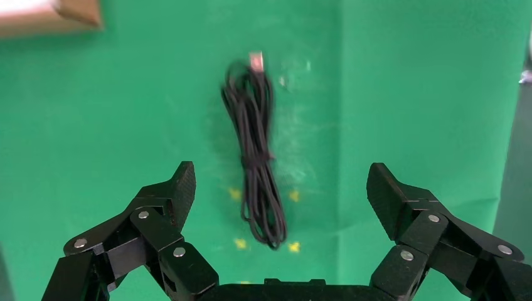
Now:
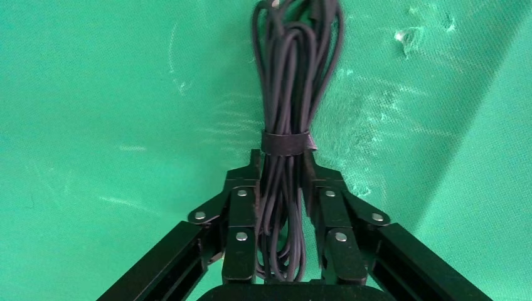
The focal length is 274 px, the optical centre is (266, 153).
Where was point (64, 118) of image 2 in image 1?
[119, 188]
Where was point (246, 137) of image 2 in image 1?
[220, 166]
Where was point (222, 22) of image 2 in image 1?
[184, 108]
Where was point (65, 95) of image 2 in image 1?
[116, 175]
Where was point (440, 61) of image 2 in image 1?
[310, 88]
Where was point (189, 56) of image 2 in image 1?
[174, 131]
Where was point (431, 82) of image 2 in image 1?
[310, 100]
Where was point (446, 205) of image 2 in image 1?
[354, 168]
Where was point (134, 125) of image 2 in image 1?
[157, 179]
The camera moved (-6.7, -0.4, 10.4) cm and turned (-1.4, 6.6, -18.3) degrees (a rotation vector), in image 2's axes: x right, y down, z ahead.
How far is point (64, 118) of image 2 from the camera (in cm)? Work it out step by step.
In image 1: (119, 188)
Lens distortion: small
Without the rotation = (119, 188) rotated by (1.4, -6.6, 18.3) degrees = (73, 127)
Parallax in x = 73 - 64 = 9 px, too small to triangulate
Estimated depth ~ 18.5 cm
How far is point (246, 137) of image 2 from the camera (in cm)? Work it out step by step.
In image 1: (220, 166)
Lens distortion: small
Without the rotation = (220, 166) rotated by (1.4, -6.6, 18.3) degrees = (187, 139)
Parallax in x = 187 - 246 = -59 px
Pixels from centre = 187 - 266 = -79 px
Depth = (focal length * move right - pixels from centre * move ahead) / parallax = (274 * (-6.7) - (-79) * 10.4) / (-59) = (-1835.8 - (-821.6)) / (-59) = -1014.2 / (-59) = 17.2 cm
